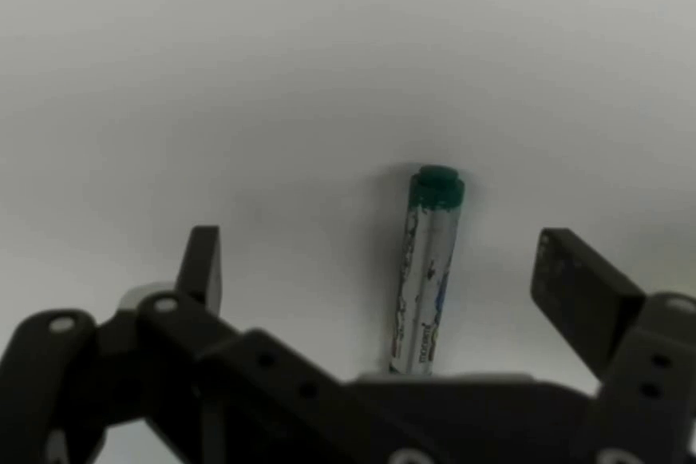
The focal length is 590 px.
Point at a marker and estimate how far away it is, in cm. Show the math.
Position in the image: (436, 185)
Edges: (402, 267), (448, 272)
Apparent span = sqrt((448 - 402)**2 + (272 - 267)**2) = 46 px
Real span ~ 1.8 cm
Depth = focal length * real span / apparent span = 590 * 1.8 / 46 = 23.1 cm
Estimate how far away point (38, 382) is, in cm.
9.3
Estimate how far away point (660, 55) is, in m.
0.21
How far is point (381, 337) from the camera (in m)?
0.26
